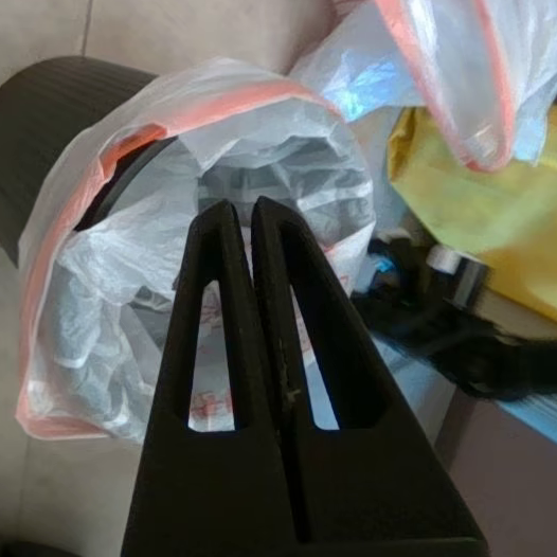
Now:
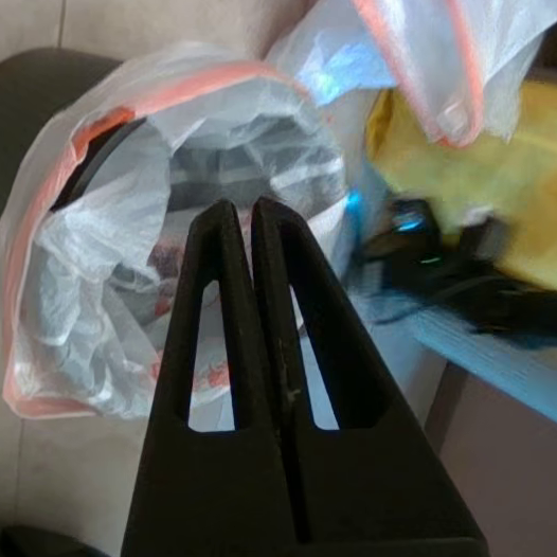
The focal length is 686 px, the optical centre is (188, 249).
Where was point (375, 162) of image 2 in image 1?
[396, 183]
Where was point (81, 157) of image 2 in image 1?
[108, 176]
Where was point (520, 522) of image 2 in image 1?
[528, 551]
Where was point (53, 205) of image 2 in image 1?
[77, 225]
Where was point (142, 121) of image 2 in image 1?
[173, 139]
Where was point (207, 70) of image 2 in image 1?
[240, 89]
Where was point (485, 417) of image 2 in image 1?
[495, 443]
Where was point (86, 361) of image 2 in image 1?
[103, 385]
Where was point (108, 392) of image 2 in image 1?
[124, 417]
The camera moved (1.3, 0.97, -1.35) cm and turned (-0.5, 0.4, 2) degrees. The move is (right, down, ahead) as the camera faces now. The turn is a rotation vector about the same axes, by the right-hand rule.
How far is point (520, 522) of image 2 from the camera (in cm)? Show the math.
Same point in image 1: (528, 551)
Lens distortion: small
Without the rotation = (528, 551) rotated by (0.5, -0.4, -2) degrees = (531, 531)
Parallax in x = 531 - 520 = 11 px
Pixels from centre = 531 - 188 = 343 px
Depth = (focal length · move right - pixels from centre · move ahead) / parallax = (686 · 1.3 - 343 · (-1.35)) / 11 = (891.8 - (-463.05)) / 11 = 1354.85 / 11 = 123.2 cm
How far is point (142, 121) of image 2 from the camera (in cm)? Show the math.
Same point in image 1: (173, 139)
Lens distortion: small
Without the rotation = (173, 139) rotated by (0.5, -0.4, -2) degrees = (164, 134)
Parallax in x = 164 - 142 = 22 px
Pixels from centre = 164 - 188 = -24 px
Depth = (focal length · move right - pixels from centre · move ahead) / parallax = (686 · 1.3 - (-24) · (-1.35)) / 22 = (891.8 - 32.4) / 22 = 859.4 / 22 = 39.1 cm
